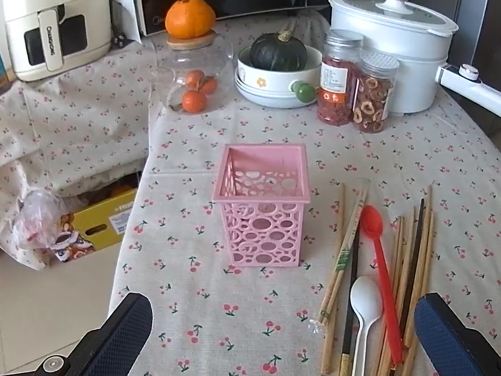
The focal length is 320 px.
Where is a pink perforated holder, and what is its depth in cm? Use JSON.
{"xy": [273, 221], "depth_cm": 26.6}
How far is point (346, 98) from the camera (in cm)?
46.3
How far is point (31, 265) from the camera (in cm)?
56.7
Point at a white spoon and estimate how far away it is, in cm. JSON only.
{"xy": [367, 305], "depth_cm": 27.1}
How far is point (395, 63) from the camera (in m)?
0.414
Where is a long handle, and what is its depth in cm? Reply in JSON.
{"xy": [359, 361], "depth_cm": 24.7}
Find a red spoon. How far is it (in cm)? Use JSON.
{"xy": [370, 217], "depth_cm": 35.9}
